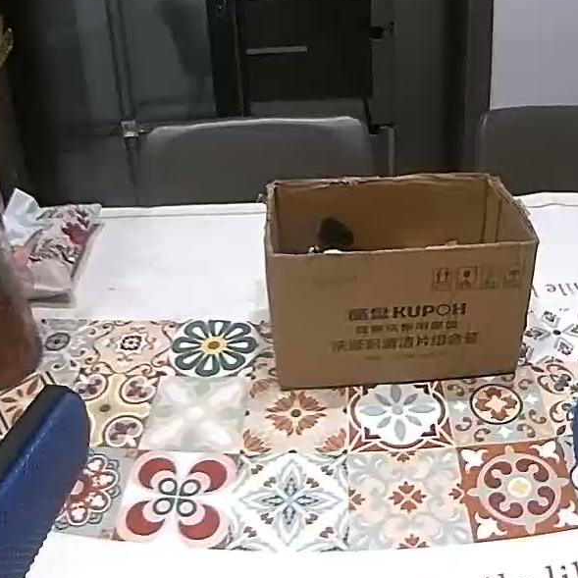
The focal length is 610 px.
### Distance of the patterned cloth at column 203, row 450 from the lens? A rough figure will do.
Approx. 19 inches.

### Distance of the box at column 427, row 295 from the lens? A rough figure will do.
Approx. 20 inches.

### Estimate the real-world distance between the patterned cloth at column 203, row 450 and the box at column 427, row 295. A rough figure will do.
Approx. 9 inches.

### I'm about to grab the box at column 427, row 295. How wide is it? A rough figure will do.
Approx. 9 inches.

